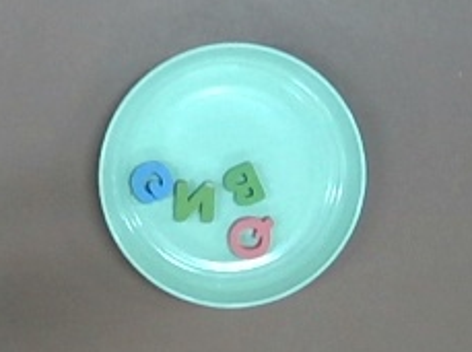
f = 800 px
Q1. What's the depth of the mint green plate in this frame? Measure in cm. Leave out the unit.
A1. 60.8

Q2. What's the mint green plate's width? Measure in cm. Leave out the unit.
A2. 20.0

